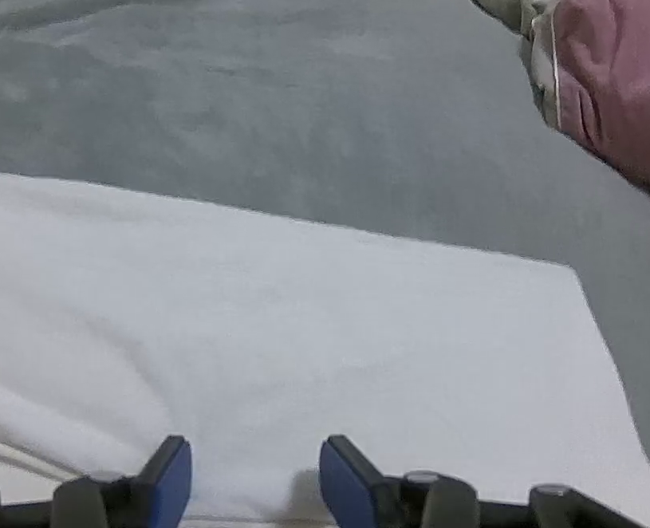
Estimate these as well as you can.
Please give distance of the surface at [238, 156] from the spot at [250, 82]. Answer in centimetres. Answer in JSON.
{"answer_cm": 8.1}
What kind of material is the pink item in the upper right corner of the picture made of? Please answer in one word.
Fabric
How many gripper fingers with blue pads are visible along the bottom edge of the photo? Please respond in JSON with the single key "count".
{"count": 2}
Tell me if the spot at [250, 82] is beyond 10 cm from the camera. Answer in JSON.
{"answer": true}
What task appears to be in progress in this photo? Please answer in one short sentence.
A gripper appears to be handling a white cloth spread over a grey surface.
